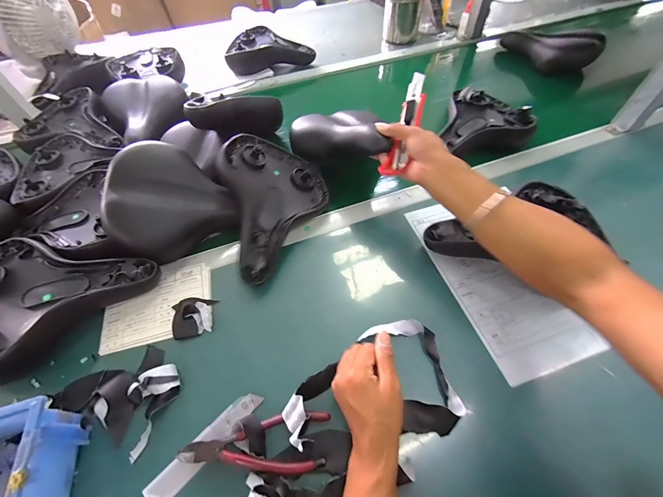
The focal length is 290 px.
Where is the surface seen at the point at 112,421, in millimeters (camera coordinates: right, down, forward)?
(-251, 198, 332)

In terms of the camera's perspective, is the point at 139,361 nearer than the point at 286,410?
No

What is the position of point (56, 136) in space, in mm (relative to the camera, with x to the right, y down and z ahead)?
(-569, -232, 600)

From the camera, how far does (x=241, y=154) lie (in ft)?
1.498

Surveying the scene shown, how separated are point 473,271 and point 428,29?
3.124 feet

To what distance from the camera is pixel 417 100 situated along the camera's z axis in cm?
43.2

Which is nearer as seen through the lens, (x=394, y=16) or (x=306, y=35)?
(x=394, y=16)

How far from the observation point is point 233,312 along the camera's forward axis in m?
0.418

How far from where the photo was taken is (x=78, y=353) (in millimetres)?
391

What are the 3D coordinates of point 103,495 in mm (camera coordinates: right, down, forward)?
(-240, 260, 305)

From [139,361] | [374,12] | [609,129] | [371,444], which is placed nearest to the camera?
[371,444]

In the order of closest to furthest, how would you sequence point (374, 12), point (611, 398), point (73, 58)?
point (611, 398)
point (73, 58)
point (374, 12)

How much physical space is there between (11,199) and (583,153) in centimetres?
111.0

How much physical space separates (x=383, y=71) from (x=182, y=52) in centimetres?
138.5

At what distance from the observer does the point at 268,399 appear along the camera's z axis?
37.2 cm

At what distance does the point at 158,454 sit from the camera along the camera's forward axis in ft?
1.077

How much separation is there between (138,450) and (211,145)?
0.491 meters

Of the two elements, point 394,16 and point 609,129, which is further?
point 394,16

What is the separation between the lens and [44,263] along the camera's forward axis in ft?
1.328

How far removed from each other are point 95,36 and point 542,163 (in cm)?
200.7

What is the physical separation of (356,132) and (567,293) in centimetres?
34.2

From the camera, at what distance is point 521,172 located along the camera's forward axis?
0.635 meters

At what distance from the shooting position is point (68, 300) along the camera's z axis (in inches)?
14.78
